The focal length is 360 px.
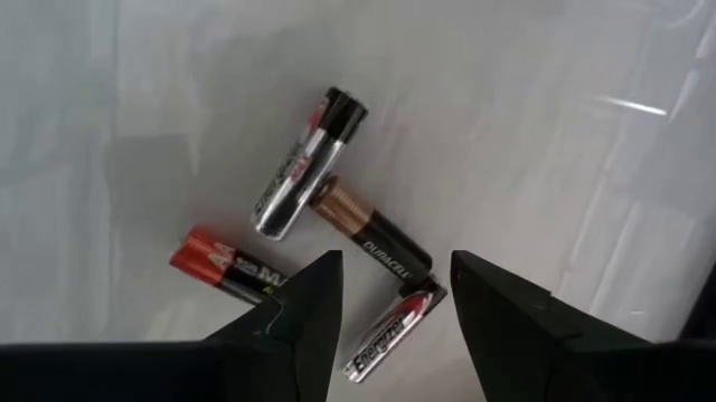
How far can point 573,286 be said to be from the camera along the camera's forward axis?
0.171 meters

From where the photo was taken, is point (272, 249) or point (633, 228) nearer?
point (272, 249)

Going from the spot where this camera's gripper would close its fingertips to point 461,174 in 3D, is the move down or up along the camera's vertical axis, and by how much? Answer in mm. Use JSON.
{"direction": "up", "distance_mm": 29}

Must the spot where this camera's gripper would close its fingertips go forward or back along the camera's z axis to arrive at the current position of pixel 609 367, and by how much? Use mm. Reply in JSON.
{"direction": "back", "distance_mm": 62}

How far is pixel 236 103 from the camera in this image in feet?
0.361

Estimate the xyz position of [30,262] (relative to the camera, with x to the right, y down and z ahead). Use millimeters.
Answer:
(-99, 18, 107)

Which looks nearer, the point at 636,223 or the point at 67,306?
the point at 67,306

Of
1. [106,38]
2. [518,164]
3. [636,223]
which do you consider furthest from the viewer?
[636,223]

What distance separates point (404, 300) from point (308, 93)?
0.082 m

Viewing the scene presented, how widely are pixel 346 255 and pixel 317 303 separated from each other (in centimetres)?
6.2

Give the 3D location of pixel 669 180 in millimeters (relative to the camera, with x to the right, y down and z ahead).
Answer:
(144, -10, 167)

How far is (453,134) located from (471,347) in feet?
0.244

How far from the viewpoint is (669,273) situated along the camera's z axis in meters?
0.186

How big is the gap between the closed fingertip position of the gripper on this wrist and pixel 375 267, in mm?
31

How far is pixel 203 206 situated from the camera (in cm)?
11.6

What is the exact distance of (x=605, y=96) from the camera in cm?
14.4

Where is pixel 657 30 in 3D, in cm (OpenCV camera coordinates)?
(11.7, -6.8, 14.2)

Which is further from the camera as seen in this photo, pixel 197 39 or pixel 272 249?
pixel 272 249

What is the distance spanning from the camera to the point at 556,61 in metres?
0.134

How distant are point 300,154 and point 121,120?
5.2cm

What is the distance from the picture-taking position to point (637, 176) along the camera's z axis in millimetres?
161

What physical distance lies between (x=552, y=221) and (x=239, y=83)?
0.136 metres

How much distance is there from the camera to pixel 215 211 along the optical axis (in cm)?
11.7

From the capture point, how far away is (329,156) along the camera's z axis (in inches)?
4.29

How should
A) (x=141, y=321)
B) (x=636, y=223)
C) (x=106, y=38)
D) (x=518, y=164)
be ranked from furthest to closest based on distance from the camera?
(x=636, y=223), (x=518, y=164), (x=141, y=321), (x=106, y=38)

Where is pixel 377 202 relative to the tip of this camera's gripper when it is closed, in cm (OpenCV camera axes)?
(-0.4, -1.9, 2.3)
